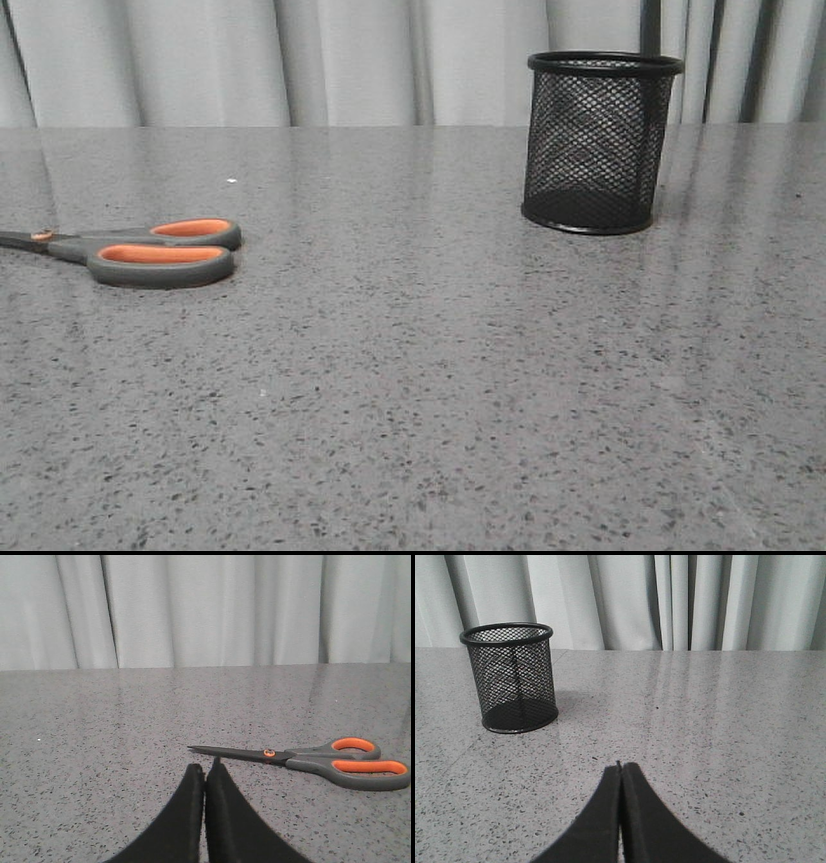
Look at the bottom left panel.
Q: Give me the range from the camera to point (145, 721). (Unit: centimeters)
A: 38.6
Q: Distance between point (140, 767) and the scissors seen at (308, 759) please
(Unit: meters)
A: 0.155
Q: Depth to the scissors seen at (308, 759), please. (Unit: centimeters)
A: 29.0
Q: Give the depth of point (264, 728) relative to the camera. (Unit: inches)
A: 14.7
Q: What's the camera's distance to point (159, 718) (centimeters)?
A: 39.6
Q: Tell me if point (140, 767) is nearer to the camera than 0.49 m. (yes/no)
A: yes
